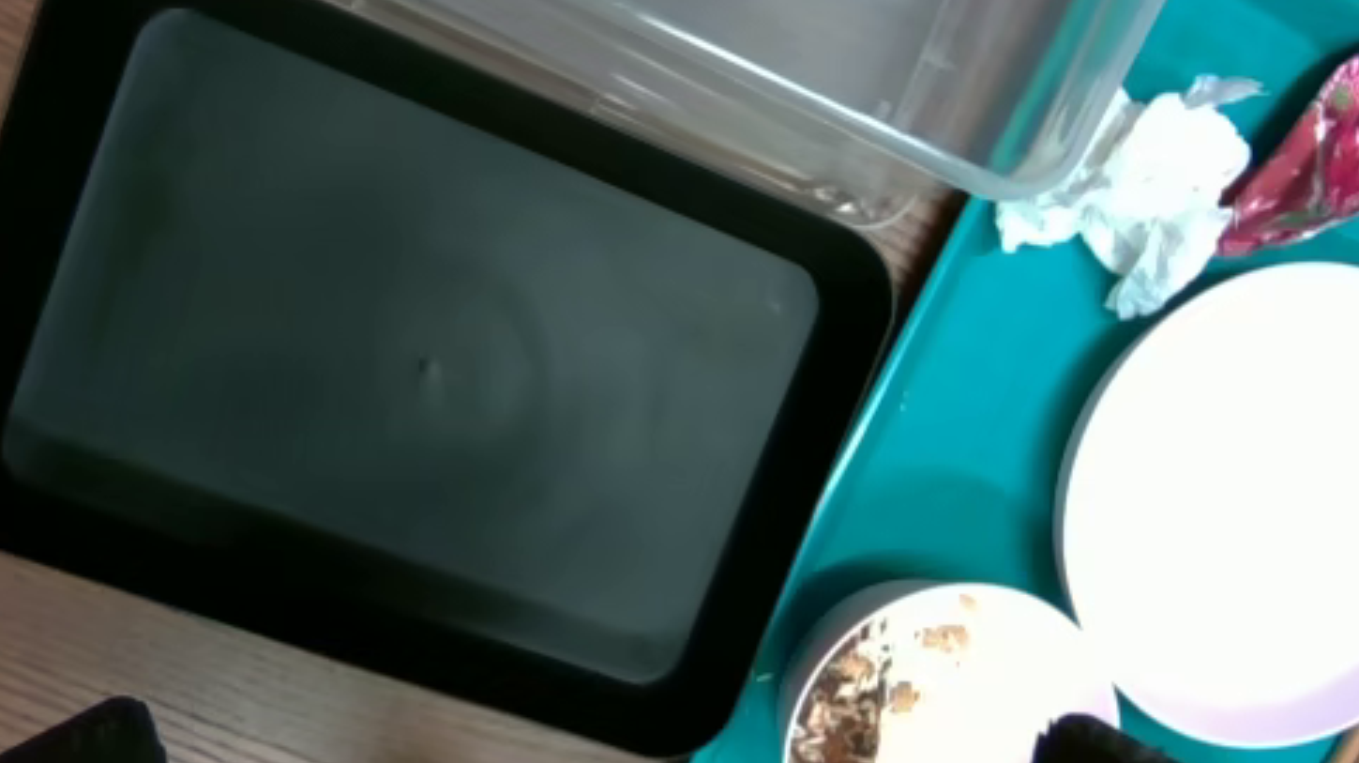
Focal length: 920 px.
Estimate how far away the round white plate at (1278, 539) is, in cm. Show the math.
Real size ≈ 18.7 cm
Opposite edges: (1278, 268), (1278, 744)
Apparent size = 744 - 268 = 476 px
Depth = focal length * real size / apparent size = 920 * 18.7 / 476 = 36.1 cm
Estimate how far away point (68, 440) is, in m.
0.306
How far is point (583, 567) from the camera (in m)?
0.333
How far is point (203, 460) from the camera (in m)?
0.312
